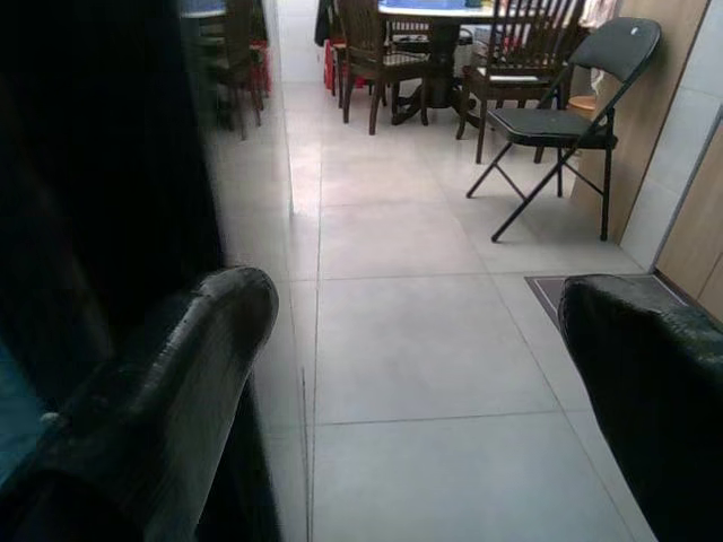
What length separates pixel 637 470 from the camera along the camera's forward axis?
0.260 feet

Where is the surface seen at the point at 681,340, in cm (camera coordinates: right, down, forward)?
(4.7, 1.1, 6.6)

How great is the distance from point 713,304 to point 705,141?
43.2 centimetres

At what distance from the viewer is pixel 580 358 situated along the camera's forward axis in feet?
0.317

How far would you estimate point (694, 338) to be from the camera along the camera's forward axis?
6.5 centimetres

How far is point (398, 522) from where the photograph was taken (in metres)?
0.828

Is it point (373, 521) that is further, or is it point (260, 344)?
point (373, 521)

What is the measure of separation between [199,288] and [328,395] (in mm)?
979

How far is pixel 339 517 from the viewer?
83.5cm

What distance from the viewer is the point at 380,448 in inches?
36.31

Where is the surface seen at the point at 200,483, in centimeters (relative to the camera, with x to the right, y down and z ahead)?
(-2.4, 3.2, 6.7)

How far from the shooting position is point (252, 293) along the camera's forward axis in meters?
0.094

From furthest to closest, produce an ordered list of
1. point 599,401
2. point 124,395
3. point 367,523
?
point 367,523
point 599,401
point 124,395

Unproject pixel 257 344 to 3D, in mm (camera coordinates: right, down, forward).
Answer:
(-22, 17, 96)

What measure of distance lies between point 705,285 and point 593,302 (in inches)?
56.85

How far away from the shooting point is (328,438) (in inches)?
37.04

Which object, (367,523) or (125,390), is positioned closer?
(125,390)

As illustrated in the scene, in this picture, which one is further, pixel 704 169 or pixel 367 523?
pixel 704 169

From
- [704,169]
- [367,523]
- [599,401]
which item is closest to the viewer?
[599,401]

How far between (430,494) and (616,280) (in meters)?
0.883

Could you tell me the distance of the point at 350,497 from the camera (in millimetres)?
859

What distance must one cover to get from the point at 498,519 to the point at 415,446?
0.197m
